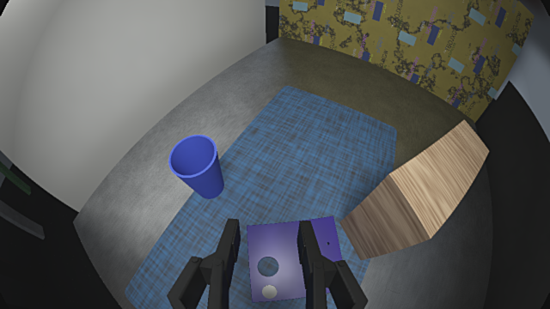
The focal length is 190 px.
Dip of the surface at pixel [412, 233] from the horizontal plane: 90°
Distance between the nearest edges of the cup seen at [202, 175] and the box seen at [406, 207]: 7.3 in
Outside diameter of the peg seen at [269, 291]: 0.8 in
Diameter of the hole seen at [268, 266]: 1.2 in
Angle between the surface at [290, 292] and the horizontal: 0°
